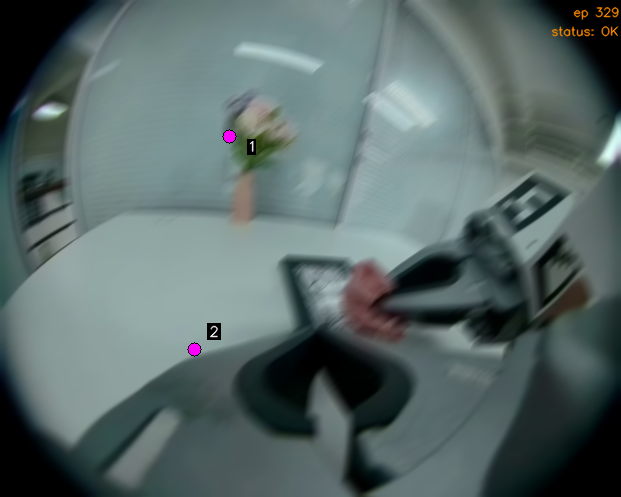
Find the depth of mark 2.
Somewhere near 8.3 cm.

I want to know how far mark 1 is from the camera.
Roughly 32.1 cm.

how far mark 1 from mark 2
Roughly 49.1 cm in a straight line.

